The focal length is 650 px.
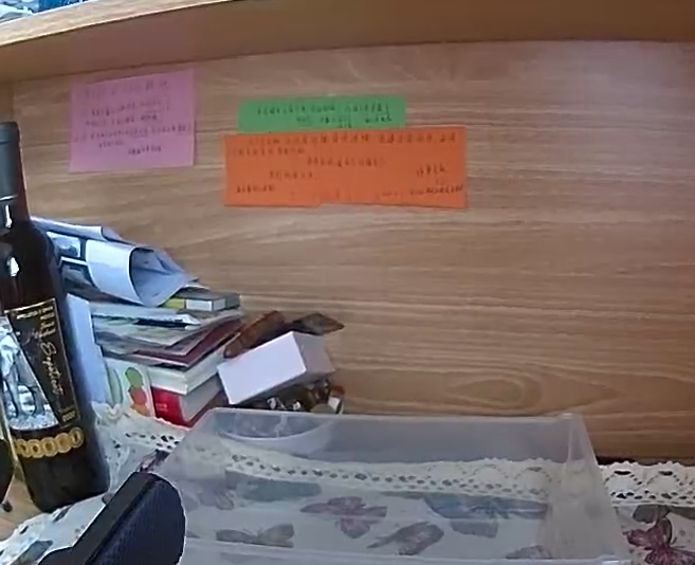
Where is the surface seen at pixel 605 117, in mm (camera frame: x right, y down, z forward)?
(189, -125, 450)

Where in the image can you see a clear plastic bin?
[401, 529]

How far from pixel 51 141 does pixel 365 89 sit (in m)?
0.334

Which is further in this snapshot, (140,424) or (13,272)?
(140,424)

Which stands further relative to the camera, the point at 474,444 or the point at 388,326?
the point at 388,326

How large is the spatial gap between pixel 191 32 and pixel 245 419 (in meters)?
0.260

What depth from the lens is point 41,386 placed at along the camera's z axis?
17.17 inches

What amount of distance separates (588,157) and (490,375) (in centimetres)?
19.4

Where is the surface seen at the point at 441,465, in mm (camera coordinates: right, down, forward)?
(65, 131, 453)

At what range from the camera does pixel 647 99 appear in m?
0.436

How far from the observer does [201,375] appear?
19.86 inches

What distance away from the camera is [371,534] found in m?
0.414

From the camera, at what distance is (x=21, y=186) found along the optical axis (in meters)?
0.435

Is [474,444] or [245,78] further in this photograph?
[245,78]

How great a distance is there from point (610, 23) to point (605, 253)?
183 mm

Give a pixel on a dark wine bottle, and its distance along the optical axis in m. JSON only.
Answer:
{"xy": [35, 319], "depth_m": 0.428}

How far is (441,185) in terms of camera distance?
0.503m

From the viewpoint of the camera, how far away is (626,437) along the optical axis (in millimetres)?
500

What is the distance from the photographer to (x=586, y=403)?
0.505 m
